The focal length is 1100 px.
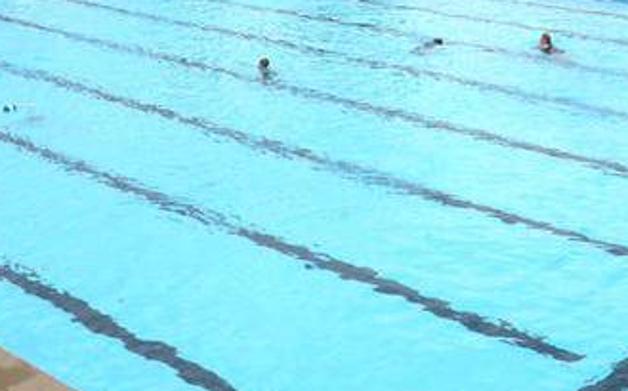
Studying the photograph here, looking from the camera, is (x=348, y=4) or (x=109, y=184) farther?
(x=348, y=4)

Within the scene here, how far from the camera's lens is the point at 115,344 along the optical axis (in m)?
9.13

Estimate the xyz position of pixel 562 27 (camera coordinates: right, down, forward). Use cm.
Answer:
(456, -308, 1981)

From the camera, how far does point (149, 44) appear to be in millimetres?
19261

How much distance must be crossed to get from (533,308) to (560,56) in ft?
30.2

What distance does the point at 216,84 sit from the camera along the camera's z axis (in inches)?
658

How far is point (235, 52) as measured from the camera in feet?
61.4

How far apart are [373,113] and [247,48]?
454 centimetres

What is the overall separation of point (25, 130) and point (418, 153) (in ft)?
16.6

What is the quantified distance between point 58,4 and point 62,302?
13.7 meters

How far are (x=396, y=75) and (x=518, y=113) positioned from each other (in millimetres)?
2666

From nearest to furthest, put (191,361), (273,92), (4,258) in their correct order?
1. (191,361)
2. (4,258)
3. (273,92)

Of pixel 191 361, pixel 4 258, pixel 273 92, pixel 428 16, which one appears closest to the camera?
pixel 191 361

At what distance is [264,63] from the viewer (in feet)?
55.6

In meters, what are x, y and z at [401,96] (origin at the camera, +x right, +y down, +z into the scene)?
(1.26, -1.43, 15.86)

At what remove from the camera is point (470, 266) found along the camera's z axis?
33.7ft

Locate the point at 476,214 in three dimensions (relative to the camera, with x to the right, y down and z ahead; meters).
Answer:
(1.69, 0.20, 11.44)

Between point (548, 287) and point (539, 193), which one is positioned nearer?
point (548, 287)

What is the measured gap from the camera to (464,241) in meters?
10.8

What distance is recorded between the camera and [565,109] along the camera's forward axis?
1494cm

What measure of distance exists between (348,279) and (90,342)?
7.47 ft

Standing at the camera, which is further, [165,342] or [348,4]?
[348,4]

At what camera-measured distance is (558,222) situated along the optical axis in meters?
11.1
